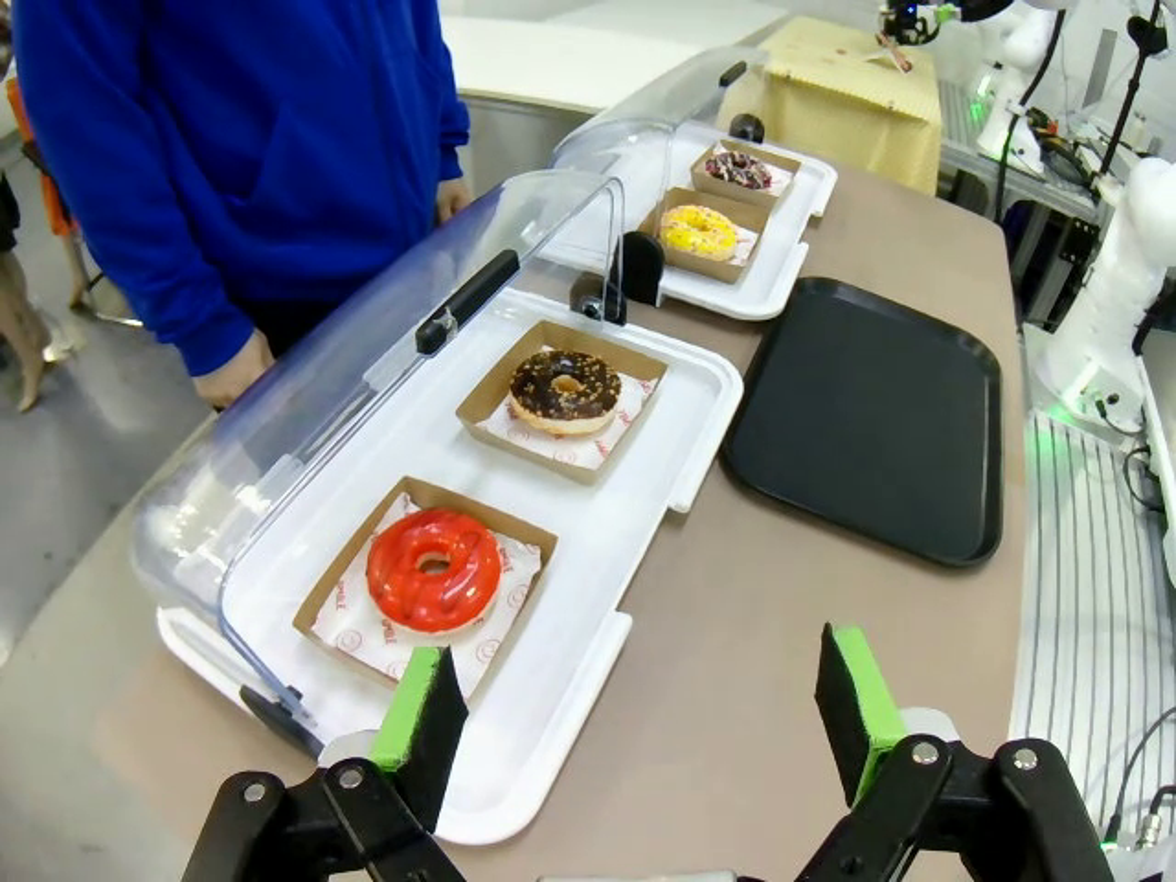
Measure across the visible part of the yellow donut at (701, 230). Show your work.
True span ≈ 9.0 cm
Edge pixels: (661, 219), (735, 242)
Span in pixels = √((735 - 661)² + (242 - 219)²) = 77 px
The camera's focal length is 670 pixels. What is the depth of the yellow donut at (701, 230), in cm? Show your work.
Distance = focal length × true span / span in pixels = 670 × 9.0 / 77 = 78.3 cm
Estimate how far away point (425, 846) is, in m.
0.079
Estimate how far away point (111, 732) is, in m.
0.369
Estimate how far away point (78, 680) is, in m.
0.391
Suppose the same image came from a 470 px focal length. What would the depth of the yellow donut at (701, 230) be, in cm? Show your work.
Distance = focal length × true span / span in pixels = 470 × 9.0 / 77 = 54.9 cm
